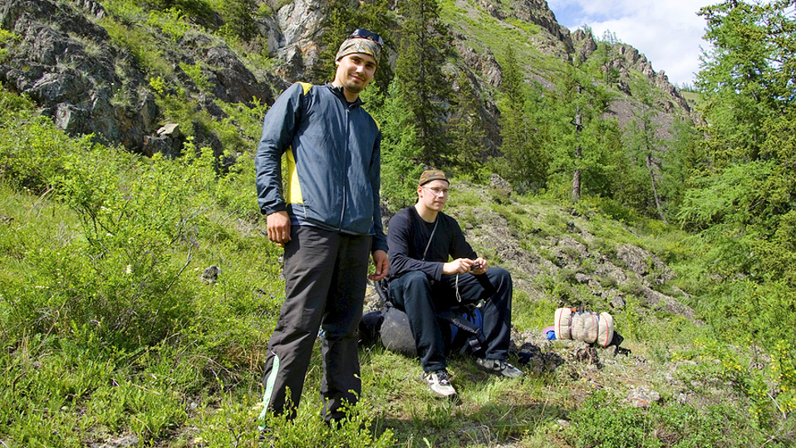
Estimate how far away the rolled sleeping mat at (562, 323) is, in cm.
455.1
